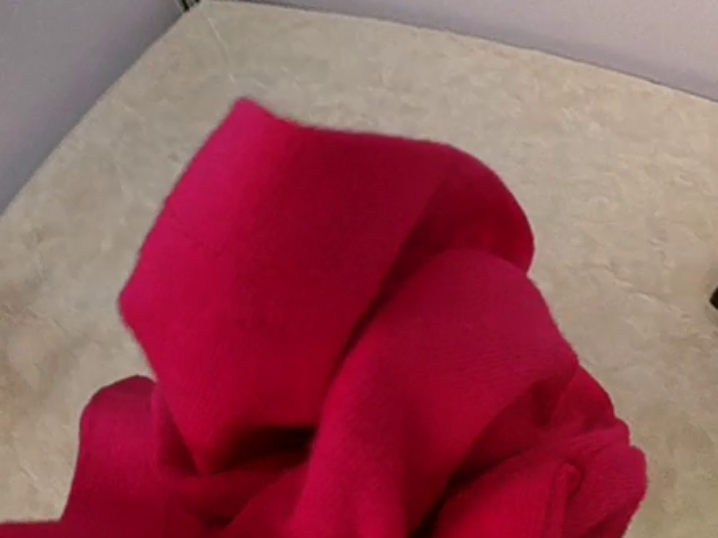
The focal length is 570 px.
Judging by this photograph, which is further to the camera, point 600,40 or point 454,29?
point 454,29

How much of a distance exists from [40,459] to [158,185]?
0.284 metres

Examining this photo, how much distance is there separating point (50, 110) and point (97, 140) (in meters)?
0.115

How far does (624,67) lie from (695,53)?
7.6 centimetres

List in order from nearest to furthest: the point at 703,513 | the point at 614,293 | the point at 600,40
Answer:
1. the point at 703,513
2. the point at 614,293
3. the point at 600,40

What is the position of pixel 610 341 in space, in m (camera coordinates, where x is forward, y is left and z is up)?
(0.353, -0.168, -0.050)

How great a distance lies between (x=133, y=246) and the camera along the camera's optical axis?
0.503m

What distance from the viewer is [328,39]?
591 mm

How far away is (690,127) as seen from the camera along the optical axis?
16.48 inches

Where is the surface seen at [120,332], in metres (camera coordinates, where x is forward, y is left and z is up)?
(0.456, 0.204, -0.057)

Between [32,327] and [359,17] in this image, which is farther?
[359,17]

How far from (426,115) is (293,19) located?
252mm

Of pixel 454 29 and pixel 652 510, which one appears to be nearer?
pixel 652 510

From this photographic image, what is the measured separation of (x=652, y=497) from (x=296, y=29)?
58.5 cm

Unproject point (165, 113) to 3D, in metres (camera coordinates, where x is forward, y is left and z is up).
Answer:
(0.596, 0.219, 0.172)

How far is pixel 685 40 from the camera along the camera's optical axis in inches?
16.15

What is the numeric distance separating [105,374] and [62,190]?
257mm

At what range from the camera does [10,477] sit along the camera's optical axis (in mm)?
408

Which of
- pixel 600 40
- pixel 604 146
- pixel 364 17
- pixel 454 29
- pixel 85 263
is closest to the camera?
pixel 604 146

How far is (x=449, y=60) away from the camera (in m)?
0.525

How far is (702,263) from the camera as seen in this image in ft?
1.182

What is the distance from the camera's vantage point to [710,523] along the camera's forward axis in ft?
0.907

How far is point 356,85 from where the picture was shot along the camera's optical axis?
0.538 metres
